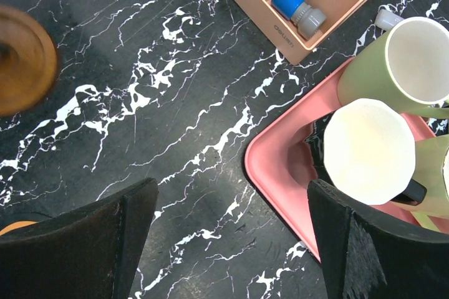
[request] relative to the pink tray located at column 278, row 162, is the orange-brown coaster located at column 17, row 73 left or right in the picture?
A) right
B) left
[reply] B) left
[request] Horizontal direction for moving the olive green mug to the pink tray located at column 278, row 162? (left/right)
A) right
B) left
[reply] B) left
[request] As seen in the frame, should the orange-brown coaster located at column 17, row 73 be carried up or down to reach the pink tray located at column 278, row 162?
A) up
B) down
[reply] B) down
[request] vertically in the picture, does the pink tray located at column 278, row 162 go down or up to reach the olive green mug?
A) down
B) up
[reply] B) up
